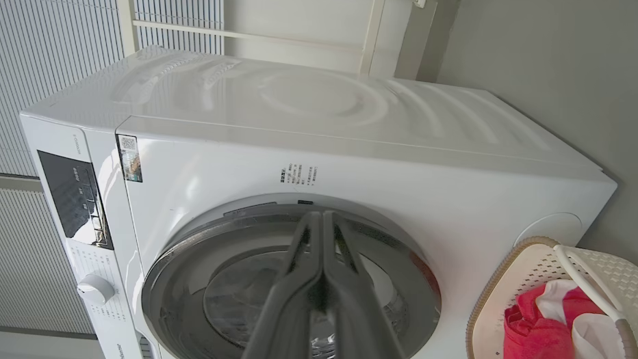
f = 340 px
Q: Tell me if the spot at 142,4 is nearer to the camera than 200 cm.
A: Yes
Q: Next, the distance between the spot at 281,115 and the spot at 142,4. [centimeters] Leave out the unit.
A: 103.7
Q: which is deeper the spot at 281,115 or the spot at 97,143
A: spot at 281,115
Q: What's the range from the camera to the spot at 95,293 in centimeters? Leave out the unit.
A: 55.4
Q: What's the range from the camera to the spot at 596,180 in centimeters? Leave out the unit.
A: 49.6
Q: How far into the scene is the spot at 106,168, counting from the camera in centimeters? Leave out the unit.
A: 45.0
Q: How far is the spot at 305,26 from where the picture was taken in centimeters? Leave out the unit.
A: 134.2
